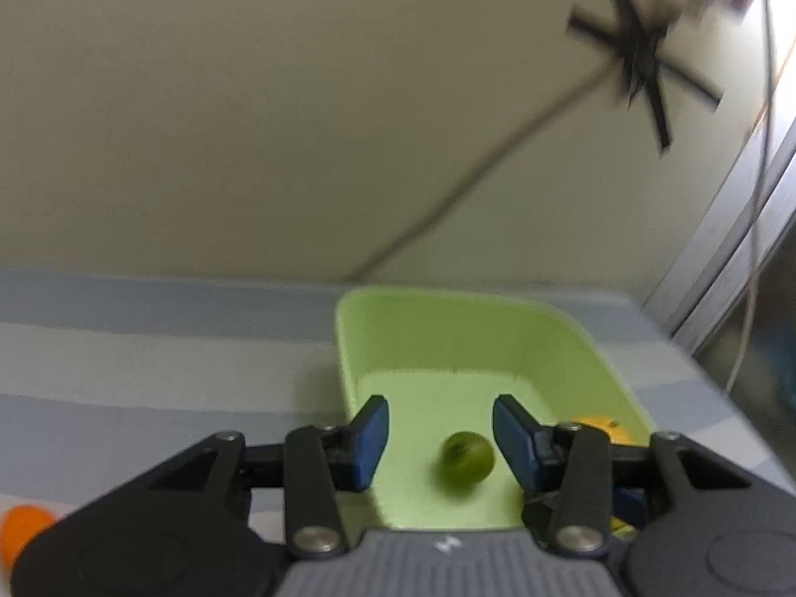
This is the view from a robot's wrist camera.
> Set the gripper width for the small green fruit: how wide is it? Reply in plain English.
Around 29 mm, I'd say.
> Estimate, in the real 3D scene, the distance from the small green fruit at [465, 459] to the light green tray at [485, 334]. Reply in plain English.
My estimate is 106 mm.
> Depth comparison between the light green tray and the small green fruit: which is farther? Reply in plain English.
The farther one is the light green tray.
